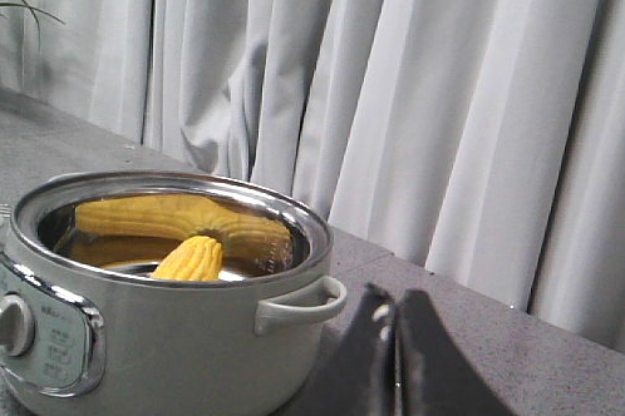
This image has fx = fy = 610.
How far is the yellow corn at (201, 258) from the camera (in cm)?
50.7
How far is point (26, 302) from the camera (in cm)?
38.7
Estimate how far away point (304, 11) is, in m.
0.939
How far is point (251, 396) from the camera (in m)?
0.433
